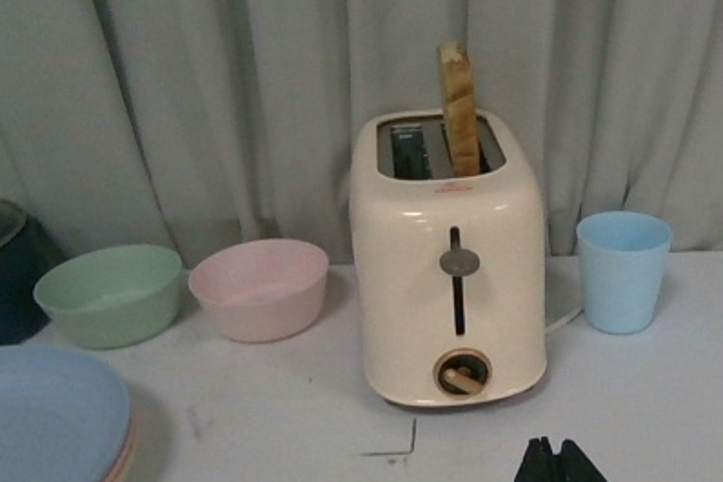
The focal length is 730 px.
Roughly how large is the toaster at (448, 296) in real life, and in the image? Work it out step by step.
Physical span ≈ 20.6 cm
Edges: (446, 137), (450, 406)
Apparent span = √((450 - 446)² + (406 - 137)²) = 269 px
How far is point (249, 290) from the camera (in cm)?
66.3
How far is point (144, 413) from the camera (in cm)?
53.3
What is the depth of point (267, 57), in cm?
58.5
